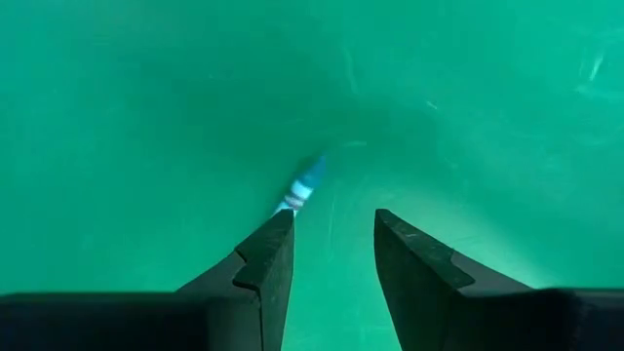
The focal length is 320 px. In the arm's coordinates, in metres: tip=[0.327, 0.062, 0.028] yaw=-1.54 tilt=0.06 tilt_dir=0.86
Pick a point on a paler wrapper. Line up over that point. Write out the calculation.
Paler wrapper: at (304, 185)
Where the gripper would land: (338, 193)
Error right in the picture ≈ -0.015 m
Error up in the picture ≈ 0.003 m
Picture right, in the arm's axes = (cos(yaw), sin(yaw)) = (cos(-1.54), sin(-1.54)) = (0.031, -1.000)
Picture up, in the arm's axes = (-sin(yaw), cos(yaw)) = (1.000, 0.031)
Move = error right × picture right + error up × picture up = -0.015 × (0.031, -1.000) + 0.003 × (1.000, 0.031) = (0.003, 0.015) m
Goal = tip + move = (0.327, 0.062) + (0.003, 0.015) = (0.330, 0.077) m
Distance to move = √(0.003² + 0.015²) = 0.015 m
Lined up to begin with (within 0.02 m)? 0.015 < 0.02, so yes
